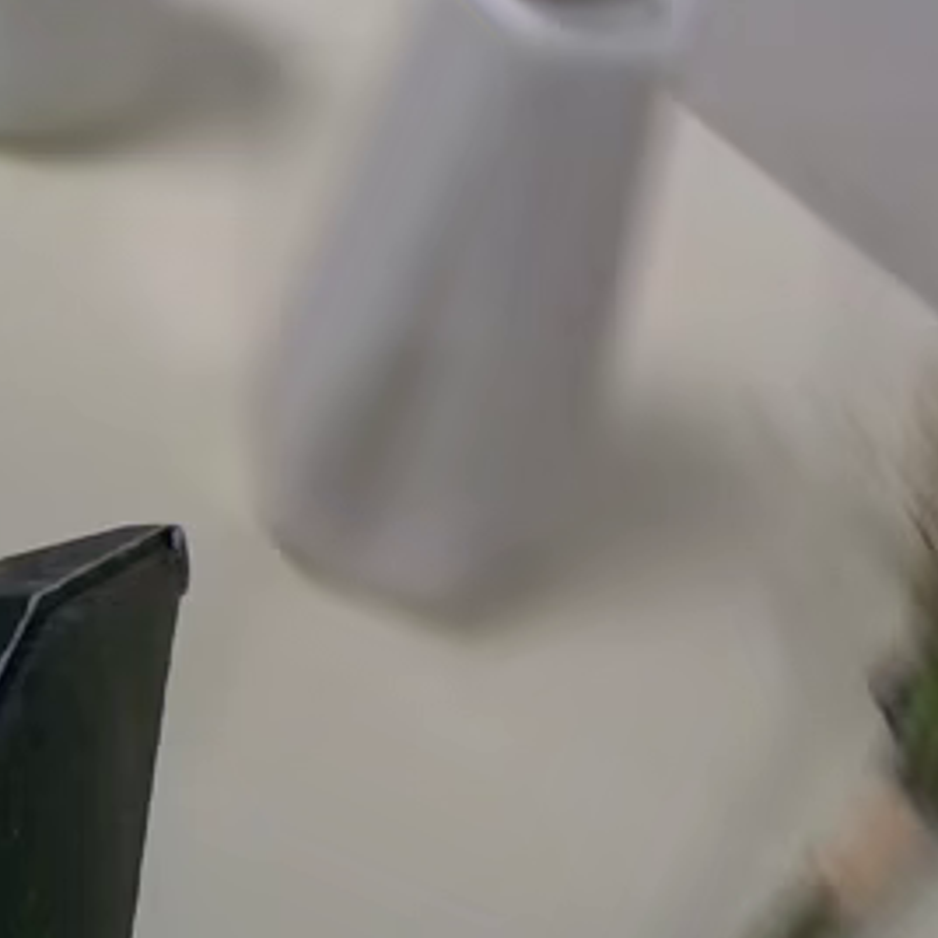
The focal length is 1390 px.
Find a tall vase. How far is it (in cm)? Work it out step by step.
Location: (428, 393)
Opposite edges: (340, 203), (617, 290)
Span in pixels = √((617 − 340)² + (290 − 203)²) = 290 px
Real span ≈ 5.6 cm
Depth = focal length × real span / span in pixels = 1390 × 5.6 / 290 = 26.8 cm
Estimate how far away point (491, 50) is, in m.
0.230
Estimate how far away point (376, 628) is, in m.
0.311
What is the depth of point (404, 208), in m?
0.254
